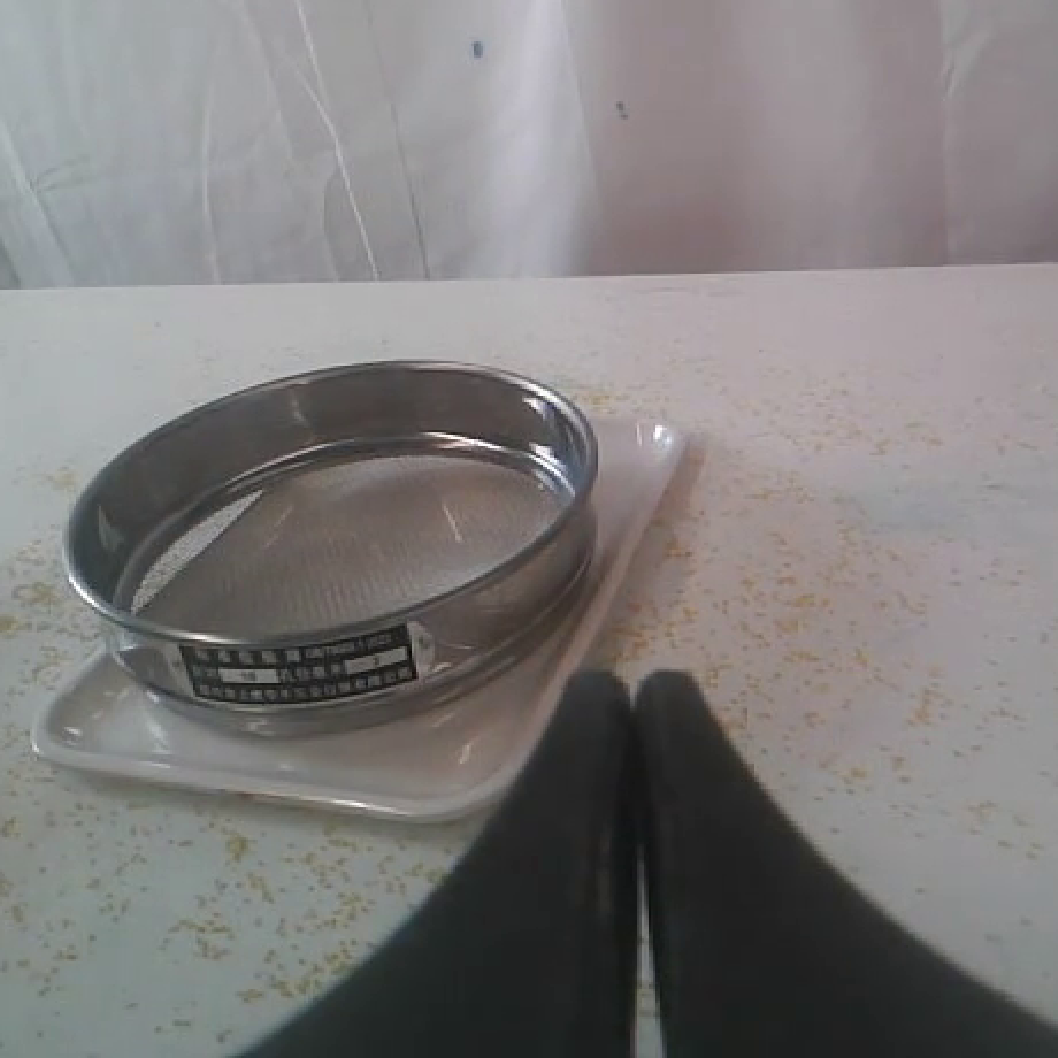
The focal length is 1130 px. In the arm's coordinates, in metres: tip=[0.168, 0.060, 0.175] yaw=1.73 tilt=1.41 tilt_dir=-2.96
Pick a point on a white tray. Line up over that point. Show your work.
White tray: pixel (435, 764)
Going straight down, the gripper lands: below the picture
Gap right in the picture ≈ -0.078 m
Gap up in the picture ≈ 0.190 m
Picture right, in the arm's axes = (cos(yaw), sin(yaw)) = (cos(1.73), sin(1.73)) = (-0.159, 0.987)
Picture up, in the arm's axes = (-sin(yaw), cos(yaw)) = (-0.987, -0.159)
Move = gap right × picture right + gap up × picture up = -0.078 × (-0.159, 0.987) + 0.190 × (-0.987, -0.159) = (-0.175, -0.107) m
New position = tip + move = (0.168, 0.060) + (-0.175, -0.107) = (-0.007, -0.047) m
Length of the move = √((-0.175)² + (-0.107)²) = 0.205 m
Already lined up (within 0.02 m)? 0.205 ≥ 0.02, so no
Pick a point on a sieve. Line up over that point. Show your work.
Sieve: pixel (327, 550)
Going straight down, the gripper lands: below the picture
Gap right in the picture ≈ -0.142 m
Gap up in the picture ≈ 0.321 m
Picture right, in the arm's axes = (cos(yaw), sin(yaw)) = (cos(1.73), sin(1.73)) = (-0.159, 0.987)
Picture up, in the arm's axes = (-sin(yaw), cos(yaw)) = (-0.987, -0.159)
Move = gap right × picture right + gap up × picture up = -0.142 × (-0.159, 0.987) + 0.321 × (-0.987, -0.159) = (-0.294, -0.191) m
New position = tip + move = (0.168, 0.060) + (-0.294, -0.191) = (-0.126, -0.131) m
Length of the move = √((-0.294)² + (-0.191)²) = 0.351 m
Already lined up (within 0.02 m)? 0.351 ≥ 0.02, so no
